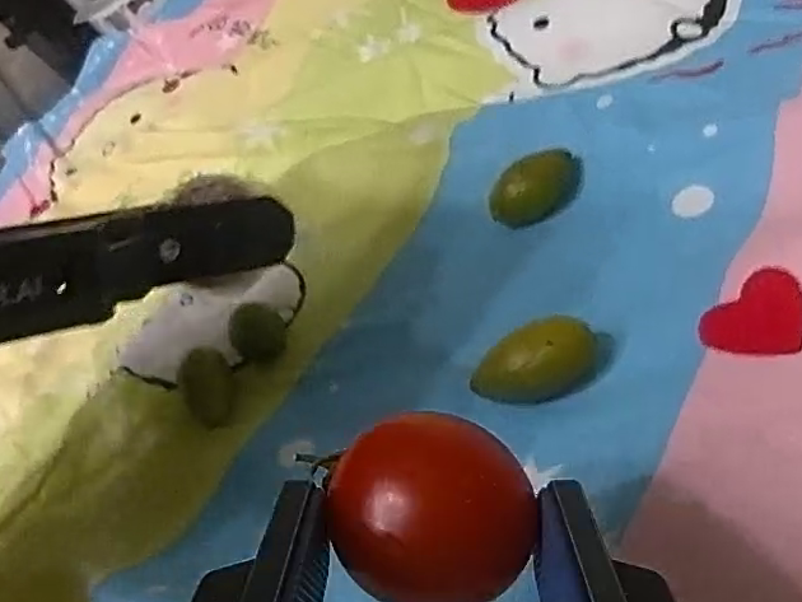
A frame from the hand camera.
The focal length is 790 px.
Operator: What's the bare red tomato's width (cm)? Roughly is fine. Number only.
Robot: 3
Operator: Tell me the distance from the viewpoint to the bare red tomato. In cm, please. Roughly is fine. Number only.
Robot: 11
